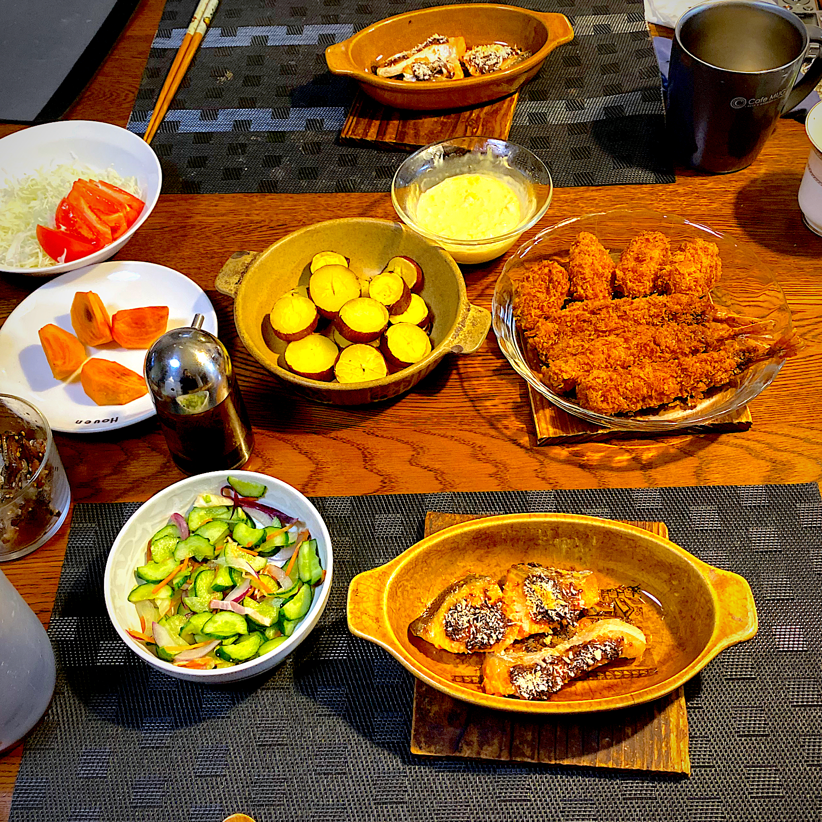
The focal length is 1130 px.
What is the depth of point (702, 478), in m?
0.767
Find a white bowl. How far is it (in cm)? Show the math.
Position in the image: (180, 504)
Edges: (103, 586), (329, 543)
Apparent size = √((329 − 103)² + (586 − 543)²) = 230 px
Actual size ≈ 14.3 cm
Depth = focal length × actual size / apparent size = 1130 × 14.3 / 230 = 70.3 cm
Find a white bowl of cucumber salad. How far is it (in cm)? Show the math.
Position in the image: (219, 576)
Edges: (115, 626), (325, 527)
Apparent size = √((325 − 115)² + (626 − 527)²) = 232 px
Actual size ≈ 14.3 cm
Depth = focal length × actual size / apparent size = 1130 × 14.3 / 232 = 69.7 cm
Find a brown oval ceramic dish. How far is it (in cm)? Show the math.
Position in the image: (574, 543)
Edges: (351, 593), (755, 612)
Apparent size = √((755 − 351)² + (612 − 593)²) = 404 px
Actual size ≈ 24.2 cm
Depth = focal length × actual size / apparent size = 1130 × 24.2 / 404 = 67.7 cm
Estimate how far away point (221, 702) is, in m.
0.691
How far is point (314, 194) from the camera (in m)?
0.955
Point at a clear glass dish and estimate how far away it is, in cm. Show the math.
Position in the image: (728, 293)
Edges: (496, 289), (792, 330)
Apparent size = √((792 − 496)² + (330 − 289)²) = 299 px
Actual size ≈ 21.8 cm
Depth = focal length × actual size / apparent size = 1130 × 21.8 / 299 = 82.4 cm
